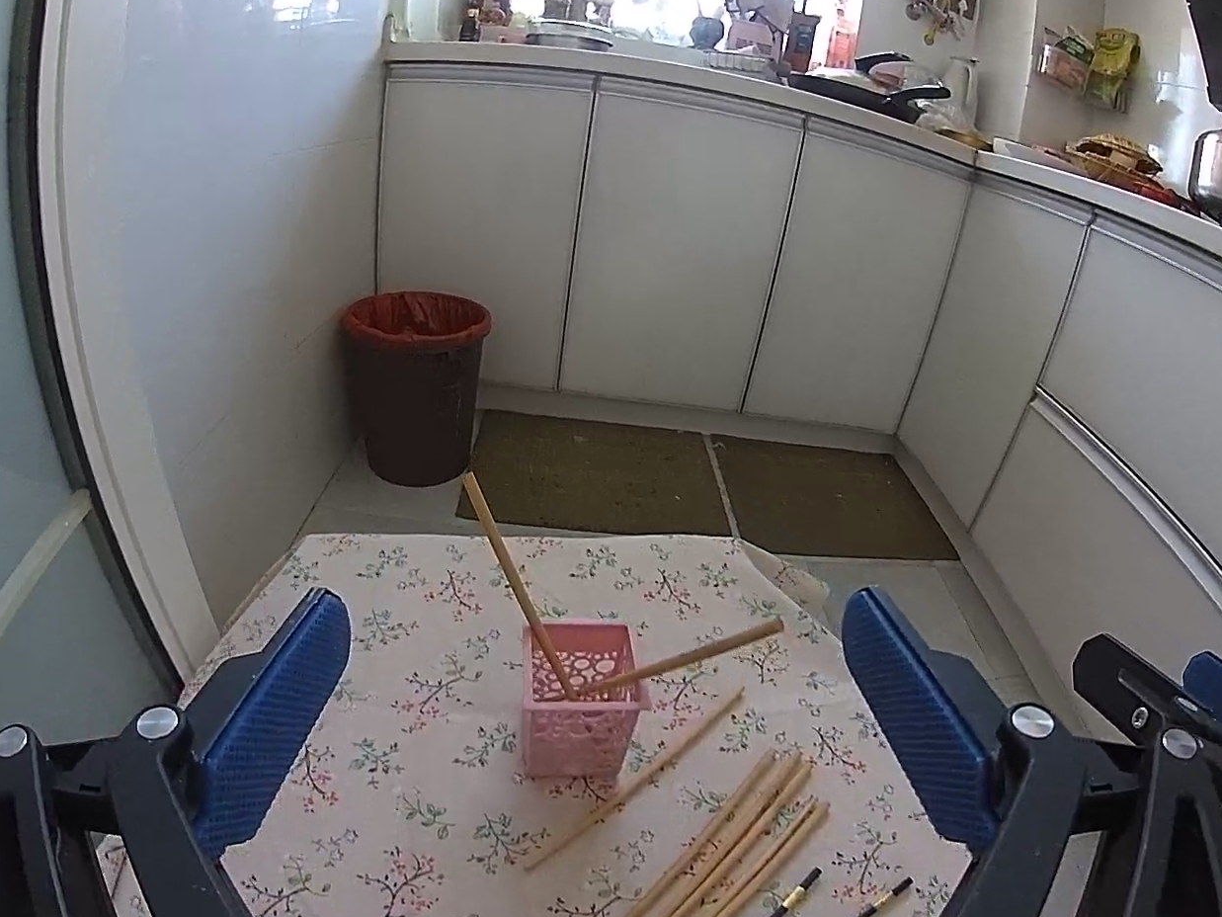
1. If the floral cloth located at (382, 875) were slid sideways to the farther side edge of the photo, which edge would it reach, left or right?
right
2. The floral cloth located at (382, 875) would linger in the frame longest under a pan in which direction, right or left?
left
3. For the red-rimmed bin located at (415, 349) to be deleted by the crop, which half of the frame should be trimmed off, left or right?
left
4. If the photo were rotated a quarter turn clockwise, would the red-rimmed bin located at (415, 349) end up nearer the top or bottom?
top
